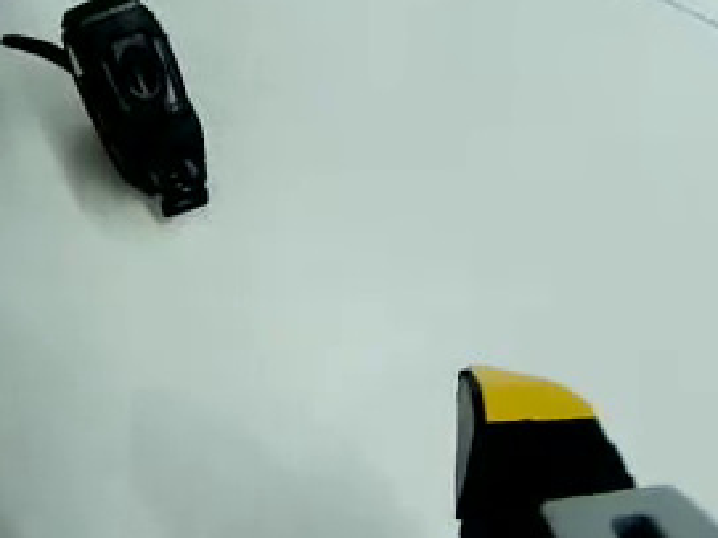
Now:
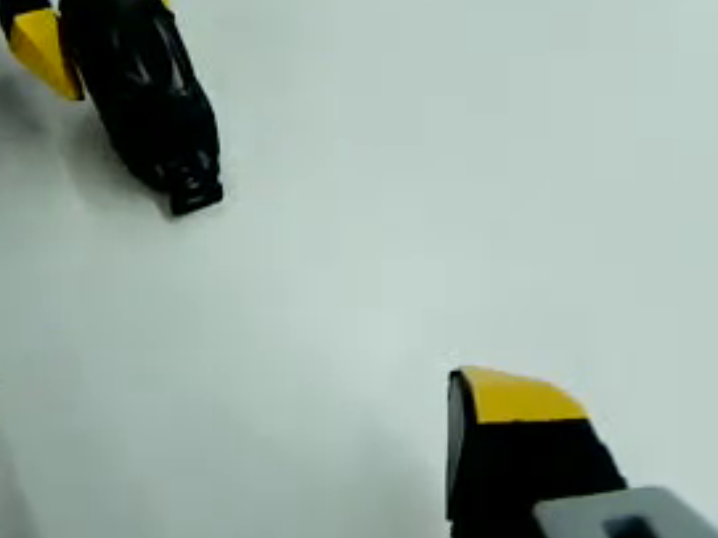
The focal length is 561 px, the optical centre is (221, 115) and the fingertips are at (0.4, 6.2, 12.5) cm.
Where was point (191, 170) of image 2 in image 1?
[180, 176]
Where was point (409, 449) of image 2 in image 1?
[392, 457]
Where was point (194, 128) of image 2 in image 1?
[186, 139]
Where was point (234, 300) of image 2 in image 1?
[221, 296]
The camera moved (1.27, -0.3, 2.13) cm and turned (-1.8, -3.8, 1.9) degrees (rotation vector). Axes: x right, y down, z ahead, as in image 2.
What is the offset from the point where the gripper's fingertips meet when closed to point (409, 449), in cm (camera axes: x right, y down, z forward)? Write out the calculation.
Match in image 1: (392, 457)
Lens distortion: too large to triangulate
Estimated depth ≈ 13.9 cm
Right of the camera ≈ 5.6 cm
Down from the camera ≈ 9.9 cm
From the fingertips = (right, down, depth) − fingertips = (5.6, 9.9, 13.9) − (0.4, 6.2, 12.5) = (5.2, 3.7, 1.4) cm
If I closed now, would that point be between the fingertips? no
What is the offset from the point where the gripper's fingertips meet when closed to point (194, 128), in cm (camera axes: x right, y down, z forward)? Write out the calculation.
Match in image 1: (186, 139)
Lens distortion: small
Without the rotation = (186, 139) rotated by (1.8, 3.8, -1.9) degrees = (224, 122)
Disparity in x = 224 − 194 = 30 px
Pixels from centre = 224 − 221 = 3 px
Depth = (focal length × move right − pixels from centre × move ahead) ÷ disparity = (561 × 1.27 − 3 × 2.13) ÷ 30 = (712.47 − 6.39) ÷ 30 = 706.08 ÷ 30 = 23.5 cm
Right of the camera = (x − centre x) × depth ÷ focal length = (194 − 221) × 23.5 ÷ 561 = -1.1 cm
Down from the camera = (y − centre y) × depth ÷ focal length = (128 − 115) × 23.5 ÷ 561 = 0.5 cm
From the fingertips = (right, down, depth) − fingertips = (-1.1, 0.5, 23.5) − (0.4, 6.2, 12.5) = (-1.5, -5.7, 11.0) cm
If I closed now, would that point be between the fingertips? no
